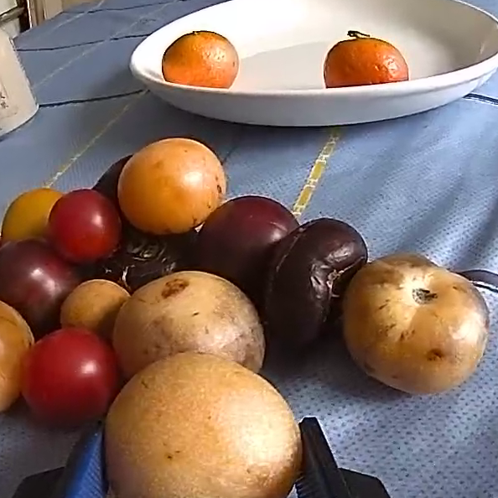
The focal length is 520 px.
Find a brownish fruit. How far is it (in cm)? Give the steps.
Position in the image: (169, 184)
Edge pixels: (117, 195), (225, 177)
Size in pixels = sqrt((225 - 117)^2 + (195 - 177)^2) = 109 px
Actual size ≈ 3.8 cm
Distance = focal length * actual size / size in pixels = 520 * 3.8 / 109 = 18.1 cm
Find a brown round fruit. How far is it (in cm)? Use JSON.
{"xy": [198, 434], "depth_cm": 10.5}
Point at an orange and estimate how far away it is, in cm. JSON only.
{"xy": [202, 59], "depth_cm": 28.2}
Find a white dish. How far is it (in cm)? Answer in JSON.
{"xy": [282, 33], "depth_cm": 38.3}
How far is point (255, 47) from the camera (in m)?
0.38
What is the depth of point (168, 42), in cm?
36.1
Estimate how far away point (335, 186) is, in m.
0.23
